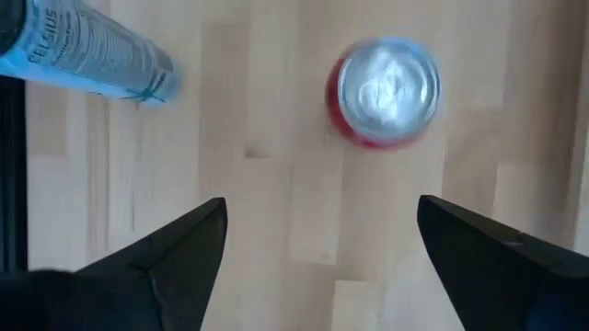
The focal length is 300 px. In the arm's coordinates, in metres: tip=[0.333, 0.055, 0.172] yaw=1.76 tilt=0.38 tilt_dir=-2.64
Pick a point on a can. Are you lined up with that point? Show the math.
Can: pixel (383, 81)
Spot straight below the gripper: (327, 187)
Offset right in the picture ≈ 0.031 m
Offset up in the picture ≈ 0.064 m
Picture right, in the arm's axes = (cos(yaw), sin(yaw)) = (cos(1.76), sin(1.76)) = (-0.188, 0.982)
Picture up, in the arm's axes = (-sin(yaw), cos(yaw)) = (-0.982, -0.188)
Move = offset right × picture right + offset up × picture up = 0.031 × (-0.188, 0.982) + 0.064 × (-0.982, -0.188) = (-0.069, 0.018) m
Goal = tip + move = (0.333, 0.055) + (-0.069, 0.018) = (0.264, 0.073) m
Length of the move = √((-0.069)² + 0.018²) = 0.071 m
Lined up (within 0.02 m)? 0.071 ≥ 0.02, so no
